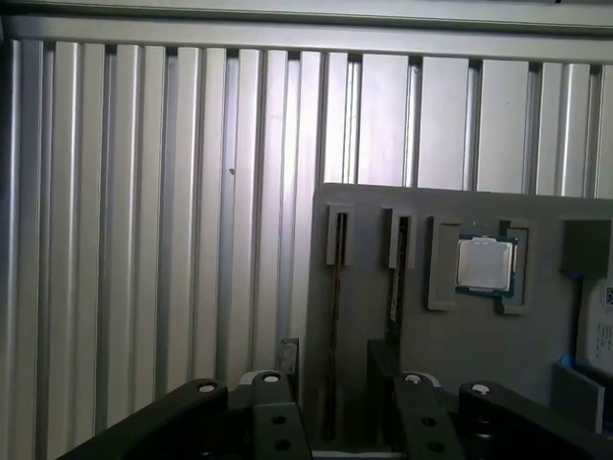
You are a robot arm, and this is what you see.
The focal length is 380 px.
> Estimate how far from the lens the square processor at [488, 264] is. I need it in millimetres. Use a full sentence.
The distance from the camera to the square processor at [488, 264] is 232 mm.
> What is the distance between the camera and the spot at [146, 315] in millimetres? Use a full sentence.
The distance from the camera to the spot at [146, 315] comes out to 251 mm.
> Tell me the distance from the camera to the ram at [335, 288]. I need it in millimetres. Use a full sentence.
Looking through the camera, the ram at [335, 288] is about 239 mm away.
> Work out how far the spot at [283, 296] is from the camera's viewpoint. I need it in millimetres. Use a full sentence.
The estimated depth of the spot at [283, 296] from the camera is 251 mm.
